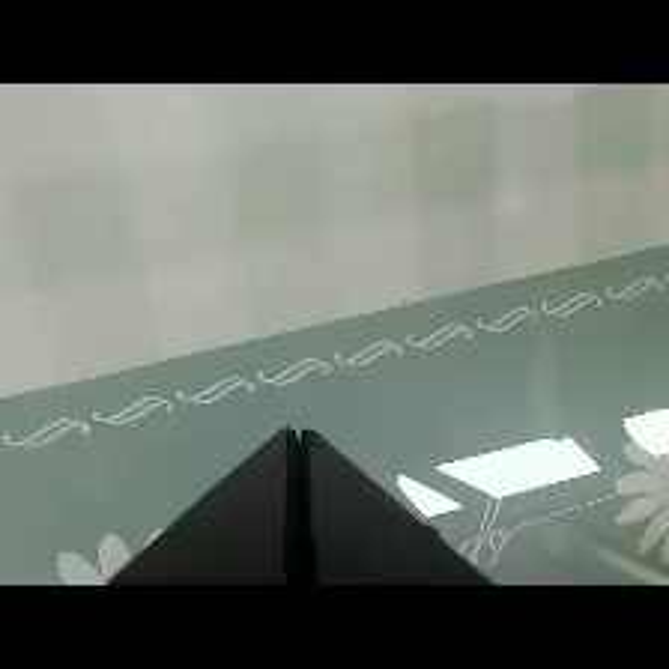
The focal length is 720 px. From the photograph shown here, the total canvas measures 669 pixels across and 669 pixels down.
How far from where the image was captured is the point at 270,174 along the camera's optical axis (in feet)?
0.94

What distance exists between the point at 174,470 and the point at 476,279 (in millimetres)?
159

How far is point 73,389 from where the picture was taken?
0.943 feet

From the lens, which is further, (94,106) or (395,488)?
(395,488)

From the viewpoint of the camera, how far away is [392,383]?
32.9 centimetres

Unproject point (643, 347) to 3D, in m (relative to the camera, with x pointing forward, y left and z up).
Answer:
(0.364, -0.168, -0.001)

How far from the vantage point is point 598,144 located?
323mm

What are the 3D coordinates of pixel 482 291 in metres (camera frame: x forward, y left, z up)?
(0.328, -0.078, 0.025)

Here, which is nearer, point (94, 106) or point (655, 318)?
point (94, 106)

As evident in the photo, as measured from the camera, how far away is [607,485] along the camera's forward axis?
0.38 m

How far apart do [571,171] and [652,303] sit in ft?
0.28

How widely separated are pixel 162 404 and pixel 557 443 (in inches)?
7.89

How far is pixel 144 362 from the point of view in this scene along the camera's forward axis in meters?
0.29

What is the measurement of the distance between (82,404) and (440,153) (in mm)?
181

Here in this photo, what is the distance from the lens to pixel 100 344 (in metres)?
0.28

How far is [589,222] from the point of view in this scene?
33.4cm

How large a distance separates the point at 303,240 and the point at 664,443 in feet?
0.77

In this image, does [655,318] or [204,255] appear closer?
[204,255]

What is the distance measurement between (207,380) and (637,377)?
0.725 feet

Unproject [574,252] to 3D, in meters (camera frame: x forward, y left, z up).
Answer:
(0.336, -0.123, 0.044)

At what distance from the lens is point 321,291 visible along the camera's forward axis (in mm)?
306
